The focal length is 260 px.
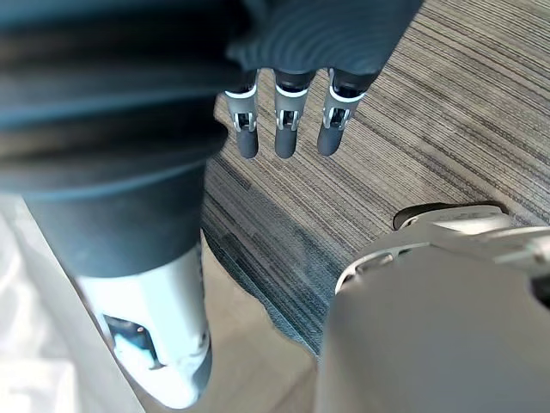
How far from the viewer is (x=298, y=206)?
636mm

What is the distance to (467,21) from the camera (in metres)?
0.515

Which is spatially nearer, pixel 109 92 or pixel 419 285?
pixel 109 92

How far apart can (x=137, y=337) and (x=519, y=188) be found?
653 millimetres

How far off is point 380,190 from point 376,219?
0.212 feet

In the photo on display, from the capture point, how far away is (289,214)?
646 millimetres

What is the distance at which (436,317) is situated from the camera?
117 mm

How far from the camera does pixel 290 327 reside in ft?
2.097

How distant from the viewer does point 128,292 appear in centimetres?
6.1

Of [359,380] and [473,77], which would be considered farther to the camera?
[473,77]

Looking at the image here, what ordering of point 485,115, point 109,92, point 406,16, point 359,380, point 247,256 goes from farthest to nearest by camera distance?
point 247,256, point 485,115, point 359,380, point 406,16, point 109,92

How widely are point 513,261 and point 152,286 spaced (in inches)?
7.14

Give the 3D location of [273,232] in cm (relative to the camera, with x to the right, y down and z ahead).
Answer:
(1.3, 4.2, 66.5)

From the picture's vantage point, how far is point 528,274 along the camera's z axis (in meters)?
0.131

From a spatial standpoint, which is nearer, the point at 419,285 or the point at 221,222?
the point at 419,285

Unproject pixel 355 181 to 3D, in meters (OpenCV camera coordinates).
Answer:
(0.197, -0.081, 0.589)

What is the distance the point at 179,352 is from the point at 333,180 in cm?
58.0

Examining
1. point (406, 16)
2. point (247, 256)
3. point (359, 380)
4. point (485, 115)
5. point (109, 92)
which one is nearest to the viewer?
point (109, 92)

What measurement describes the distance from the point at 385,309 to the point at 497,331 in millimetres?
43

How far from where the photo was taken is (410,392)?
0.093 metres

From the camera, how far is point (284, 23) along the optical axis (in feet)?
0.198

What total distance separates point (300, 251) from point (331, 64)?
57.2cm

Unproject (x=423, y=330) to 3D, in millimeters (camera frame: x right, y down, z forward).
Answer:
(68, 50, 113)
